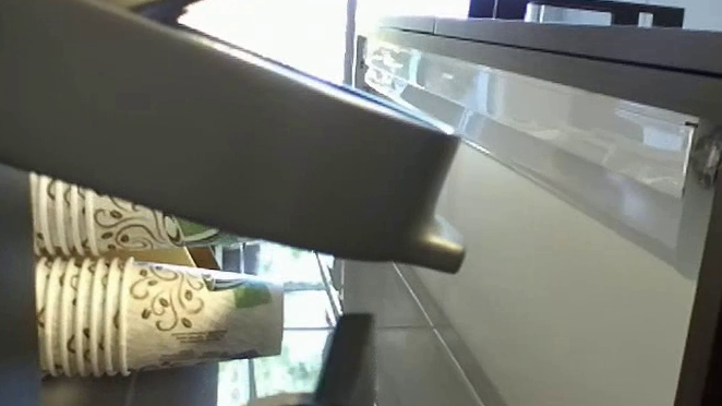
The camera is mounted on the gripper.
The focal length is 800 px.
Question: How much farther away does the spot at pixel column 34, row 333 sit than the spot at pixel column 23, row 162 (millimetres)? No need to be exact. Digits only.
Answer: 122

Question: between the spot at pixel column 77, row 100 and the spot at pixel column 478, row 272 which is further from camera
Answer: spot at pixel column 478, row 272

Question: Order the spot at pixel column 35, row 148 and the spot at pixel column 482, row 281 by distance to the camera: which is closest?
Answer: spot at pixel column 35, row 148

